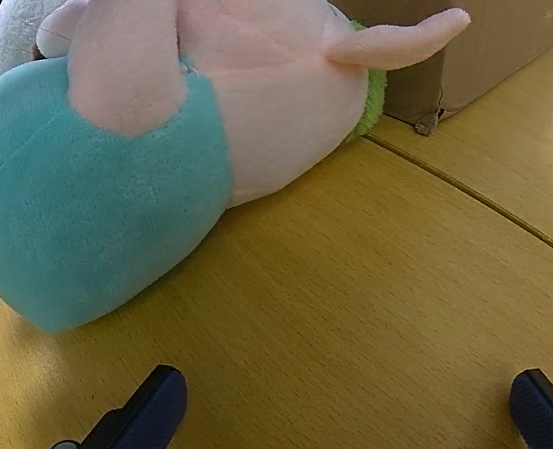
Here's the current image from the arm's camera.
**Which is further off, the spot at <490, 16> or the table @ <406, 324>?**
the spot at <490, 16>

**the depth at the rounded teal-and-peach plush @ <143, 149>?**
10.1cm

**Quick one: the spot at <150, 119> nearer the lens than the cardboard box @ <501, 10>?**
yep

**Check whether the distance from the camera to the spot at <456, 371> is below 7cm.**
nope

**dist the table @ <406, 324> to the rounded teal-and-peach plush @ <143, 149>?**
9.8cm

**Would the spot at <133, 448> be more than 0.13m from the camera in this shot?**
nope

